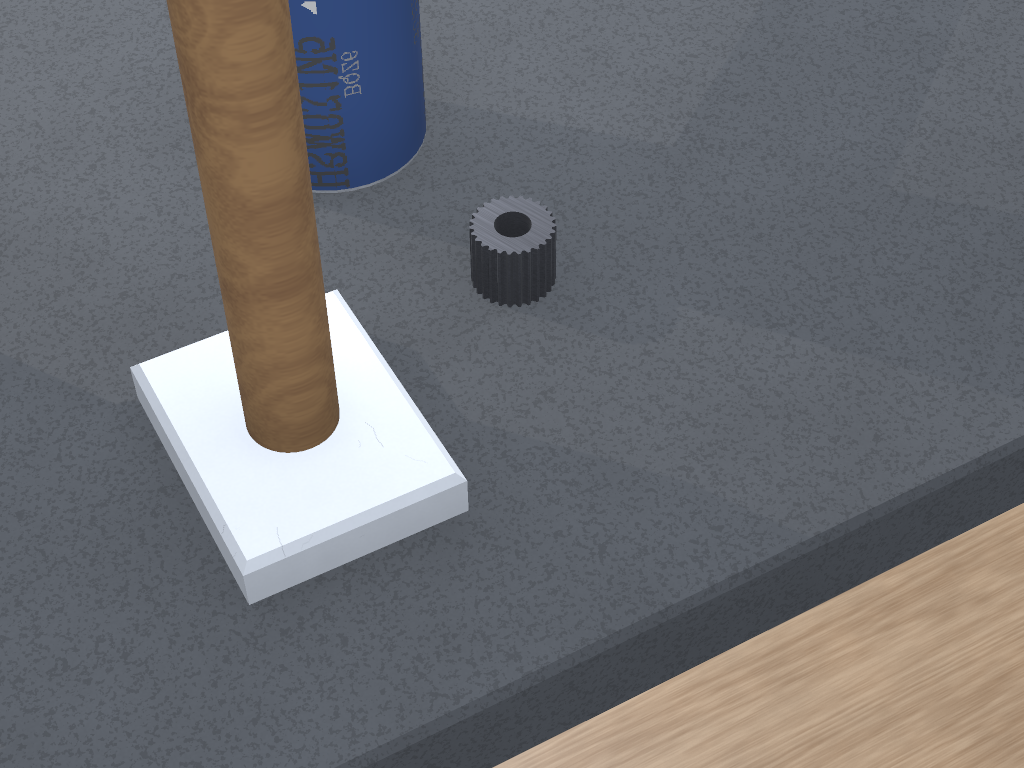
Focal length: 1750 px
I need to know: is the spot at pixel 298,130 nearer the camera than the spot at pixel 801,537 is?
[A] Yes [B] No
A

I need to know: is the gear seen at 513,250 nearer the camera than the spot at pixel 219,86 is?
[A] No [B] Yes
A

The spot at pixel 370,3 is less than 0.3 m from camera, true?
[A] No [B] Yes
A

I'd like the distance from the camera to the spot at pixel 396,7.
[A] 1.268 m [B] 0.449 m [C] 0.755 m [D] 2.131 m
B

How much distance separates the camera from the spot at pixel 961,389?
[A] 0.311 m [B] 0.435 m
B

